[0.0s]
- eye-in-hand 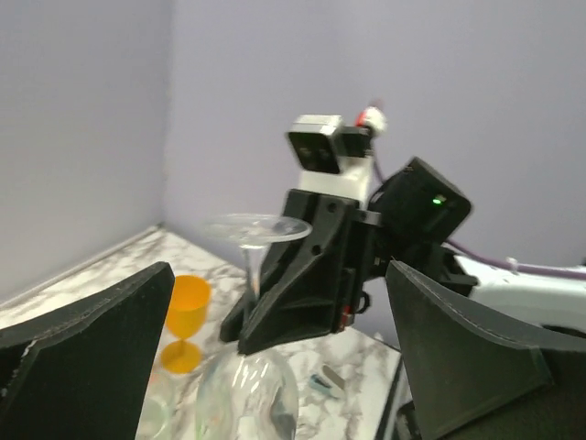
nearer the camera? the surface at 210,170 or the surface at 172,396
The surface at 172,396
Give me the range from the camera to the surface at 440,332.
About 0.096 m
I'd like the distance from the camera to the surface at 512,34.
About 0.540 m
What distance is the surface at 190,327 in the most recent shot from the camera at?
About 0.595 m
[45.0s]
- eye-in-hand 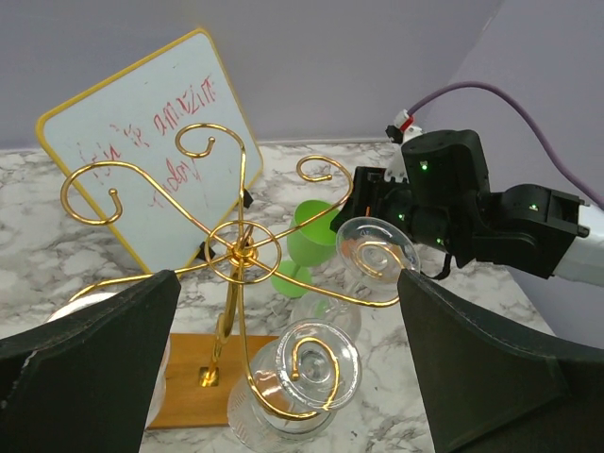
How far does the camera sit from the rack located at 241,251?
About 0.272 m
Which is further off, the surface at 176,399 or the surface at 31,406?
The surface at 176,399
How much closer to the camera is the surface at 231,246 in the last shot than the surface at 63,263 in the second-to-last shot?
0.504 m
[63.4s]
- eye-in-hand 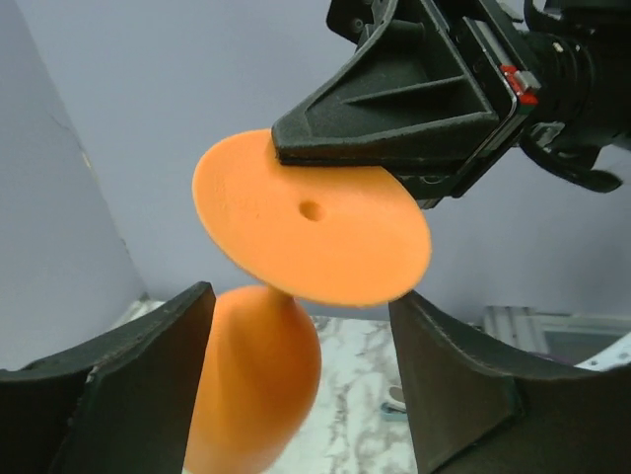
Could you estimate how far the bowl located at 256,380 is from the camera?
About 0.145 m
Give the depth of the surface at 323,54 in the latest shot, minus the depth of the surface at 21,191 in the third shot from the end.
-0.097 m
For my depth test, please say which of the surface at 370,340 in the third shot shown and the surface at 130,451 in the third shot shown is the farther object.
The surface at 370,340 in the third shot shown
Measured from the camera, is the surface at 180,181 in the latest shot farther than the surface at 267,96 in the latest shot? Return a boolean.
True
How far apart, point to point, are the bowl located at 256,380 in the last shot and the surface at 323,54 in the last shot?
About 0.505 m
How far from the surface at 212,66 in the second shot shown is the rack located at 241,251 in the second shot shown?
About 0.479 m
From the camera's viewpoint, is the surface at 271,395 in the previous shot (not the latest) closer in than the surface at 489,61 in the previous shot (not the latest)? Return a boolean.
True
